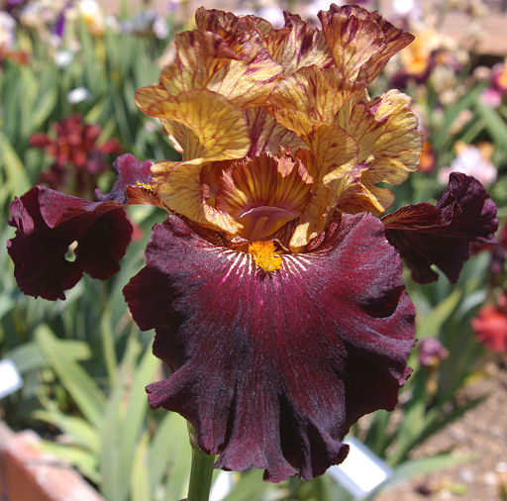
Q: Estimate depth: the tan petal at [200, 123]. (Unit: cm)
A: ~24.7 cm
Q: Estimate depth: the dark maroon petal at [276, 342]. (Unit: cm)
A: ~23.9 cm
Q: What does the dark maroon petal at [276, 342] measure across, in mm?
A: ~71 mm
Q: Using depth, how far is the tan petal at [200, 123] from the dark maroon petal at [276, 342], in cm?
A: ~6.2 cm
